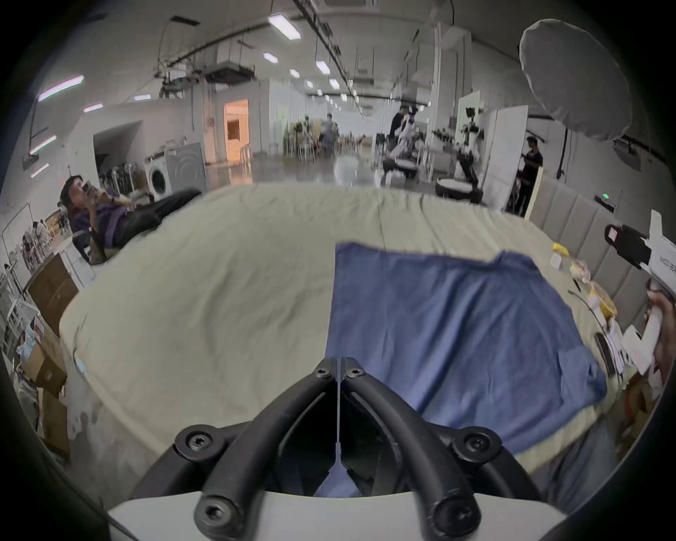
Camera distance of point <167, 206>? approximately 27.8 in
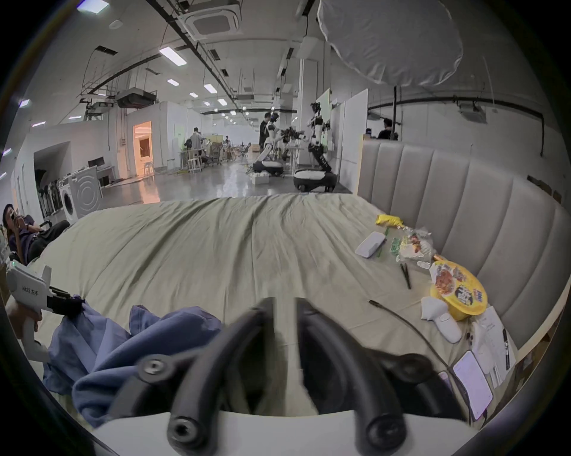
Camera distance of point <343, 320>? approximately 10.4 in
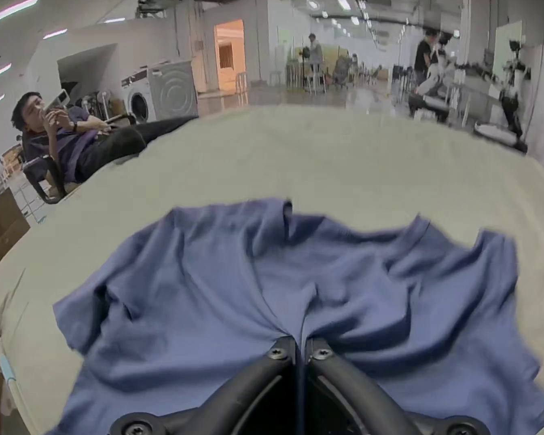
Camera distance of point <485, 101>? approximately 105.8 in
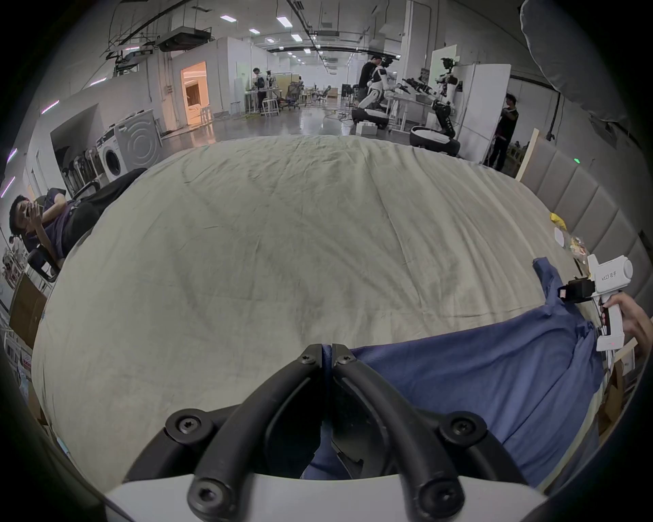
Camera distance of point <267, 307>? approximately 7.9 in
